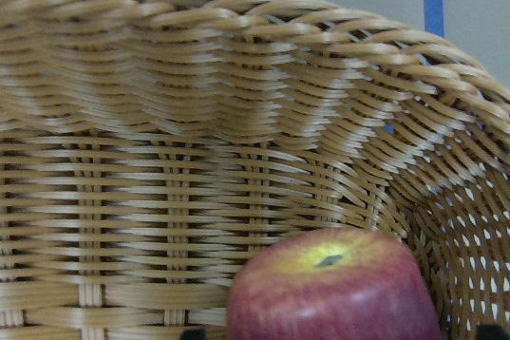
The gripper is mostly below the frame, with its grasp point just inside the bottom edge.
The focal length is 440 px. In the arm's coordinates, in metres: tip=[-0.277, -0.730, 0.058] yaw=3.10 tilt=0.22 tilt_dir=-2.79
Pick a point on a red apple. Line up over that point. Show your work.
Red apple: at (331, 314)
Spot straight below the gripper: (338, 336)
Offset right in the image: about -0.007 m
Offset up in the image: about 0.015 m
Image right, in the arm's axes = (cos(yaw), sin(yaw)) = (cos(3.10), sin(3.10)) = (-0.999, 0.042)
Image up, in the arm's axes = (-sin(yaw), cos(yaw)) = (-0.042, -0.999)
Move = offset right * image right + offset up * image up = -0.007 * (-0.999, 0.042) + 0.015 * (-0.042, -0.999) = (0.006, -0.015) m
Target = tip + move = (-0.277, -0.730) + (0.006, -0.015) = (-0.271, -0.745) m
Distance to move = sqrt(0.006^2 + (-0.015)^2) = 0.016 m
Lined up before the move (within 0.02 m)? 0.016 < 0.02, so yes
